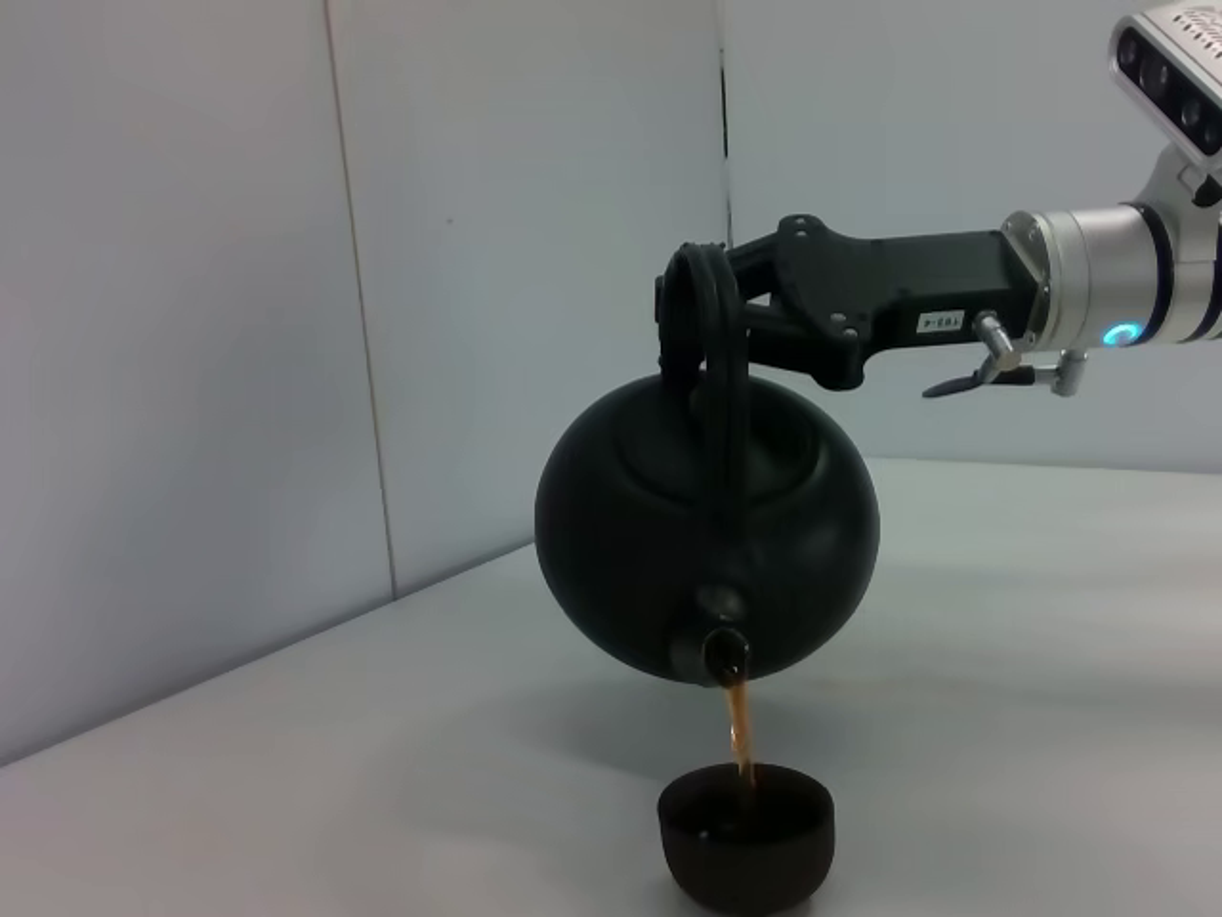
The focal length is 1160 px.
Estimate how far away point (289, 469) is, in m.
0.61
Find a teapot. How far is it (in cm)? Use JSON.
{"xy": [707, 526], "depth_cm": 36.3}
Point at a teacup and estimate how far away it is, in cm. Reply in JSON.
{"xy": [747, 837], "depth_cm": 35.5}
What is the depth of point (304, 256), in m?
0.60
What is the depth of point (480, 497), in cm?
72.7
